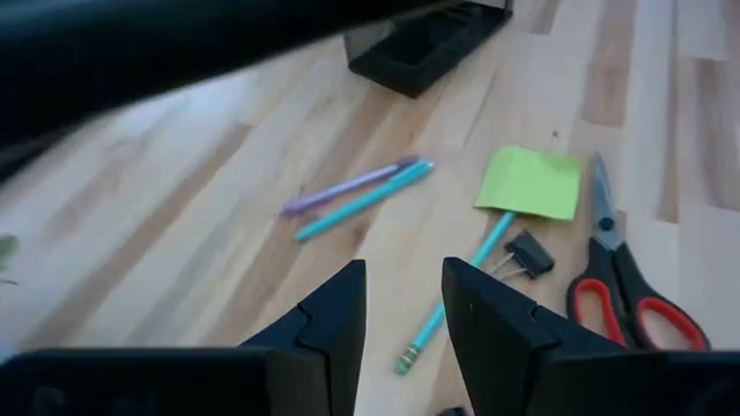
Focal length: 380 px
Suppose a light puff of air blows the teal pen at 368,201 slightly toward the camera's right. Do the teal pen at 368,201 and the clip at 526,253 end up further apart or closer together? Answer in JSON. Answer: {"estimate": "closer together"}
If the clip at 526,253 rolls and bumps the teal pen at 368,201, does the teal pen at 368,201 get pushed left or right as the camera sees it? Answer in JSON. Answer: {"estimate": "left"}
